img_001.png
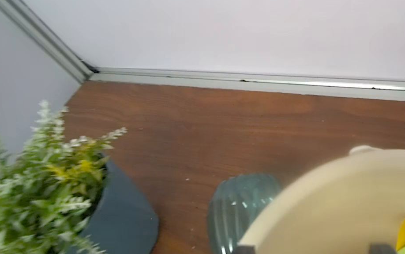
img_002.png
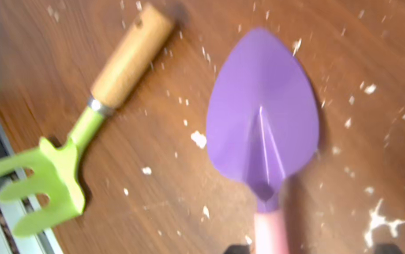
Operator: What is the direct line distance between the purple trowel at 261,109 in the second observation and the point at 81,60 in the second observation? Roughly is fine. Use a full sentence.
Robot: In the real scene, the purple trowel at 261,109 in the second observation and the point at 81,60 in the second observation are separated by 19 centimetres, point to point.
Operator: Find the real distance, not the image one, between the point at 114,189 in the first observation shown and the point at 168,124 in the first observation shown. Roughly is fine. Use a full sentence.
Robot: The Euclidean distance from the point at 114,189 in the first observation shown to the point at 168,124 in the first observation shown measures 21 centimetres.
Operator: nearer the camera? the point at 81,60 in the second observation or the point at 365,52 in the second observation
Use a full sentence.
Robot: Looking at the point at 81,60 in the second observation and the point at 365,52 in the second observation, the camera sits closer to the point at 365,52 in the second observation.
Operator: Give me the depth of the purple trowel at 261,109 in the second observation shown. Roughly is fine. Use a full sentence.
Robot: The depth of the purple trowel at 261,109 in the second observation shown is 21 centimetres.
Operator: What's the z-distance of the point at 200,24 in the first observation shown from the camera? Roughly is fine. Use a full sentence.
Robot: The camera's distance to the point at 200,24 in the first observation shown comes out to 49 centimetres.
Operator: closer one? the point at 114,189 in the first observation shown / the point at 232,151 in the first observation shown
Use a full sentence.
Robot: The point at 114,189 in the first observation shown and the point at 232,151 in the first observation shown differ in depth, and the closer of them is the point at 114,189 in the first observation shown.
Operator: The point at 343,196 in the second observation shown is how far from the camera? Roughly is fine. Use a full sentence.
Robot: The photo places the point at 343,196 in the second observation shown at a depth of 18 centimetres.
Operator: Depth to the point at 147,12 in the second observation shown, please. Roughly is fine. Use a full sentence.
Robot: The point at 147,12 in the second observation shown is at a depth of 25 centimetres.
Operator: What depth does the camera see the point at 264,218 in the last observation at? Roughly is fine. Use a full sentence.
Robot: The z-distance from the camera to the point at 264,218 in the last observation is 18 centimetres.
